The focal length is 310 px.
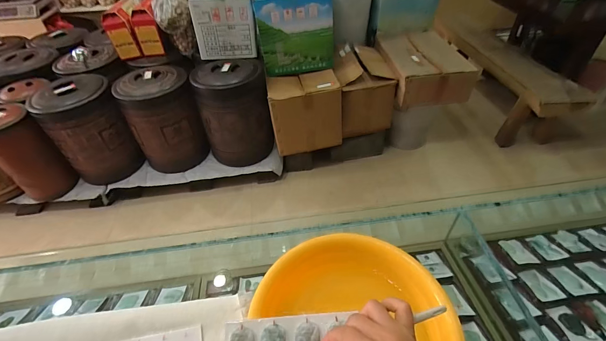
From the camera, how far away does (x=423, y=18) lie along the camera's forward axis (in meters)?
1.893

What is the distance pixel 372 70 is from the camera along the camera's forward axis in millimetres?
1708

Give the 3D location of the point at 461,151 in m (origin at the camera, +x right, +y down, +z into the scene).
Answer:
(1.084, -0.127, 2.101)

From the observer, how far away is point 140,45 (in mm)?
1756

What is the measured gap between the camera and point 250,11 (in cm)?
156.3

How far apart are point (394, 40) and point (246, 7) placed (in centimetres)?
94.2

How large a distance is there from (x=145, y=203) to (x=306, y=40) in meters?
1.341

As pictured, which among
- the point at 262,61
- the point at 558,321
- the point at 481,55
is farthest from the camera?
the point at 481,55

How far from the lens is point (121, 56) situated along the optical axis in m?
1.797

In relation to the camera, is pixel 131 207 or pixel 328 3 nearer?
pixel 328 3

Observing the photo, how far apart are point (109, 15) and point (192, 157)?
34.66 inches

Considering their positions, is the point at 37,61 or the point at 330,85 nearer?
the point at 330,85

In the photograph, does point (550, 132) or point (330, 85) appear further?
point (550, 132)

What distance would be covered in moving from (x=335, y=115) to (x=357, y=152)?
0.392m

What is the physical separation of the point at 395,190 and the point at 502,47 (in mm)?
1233

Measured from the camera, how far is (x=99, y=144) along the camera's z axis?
1667 millimetres

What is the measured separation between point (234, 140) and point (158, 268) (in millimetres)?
1097

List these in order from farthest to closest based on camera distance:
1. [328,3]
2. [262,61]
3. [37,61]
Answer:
[37,61]
[262,61]
[328,3]

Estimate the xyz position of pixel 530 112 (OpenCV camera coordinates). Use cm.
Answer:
(140.0, -35.5, 188.8)

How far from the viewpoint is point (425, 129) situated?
6.856ft

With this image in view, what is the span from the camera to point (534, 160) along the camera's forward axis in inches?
77.54

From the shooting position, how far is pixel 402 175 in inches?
77.99

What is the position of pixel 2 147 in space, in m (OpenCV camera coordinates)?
(-1.517, -0.116, 1.554)
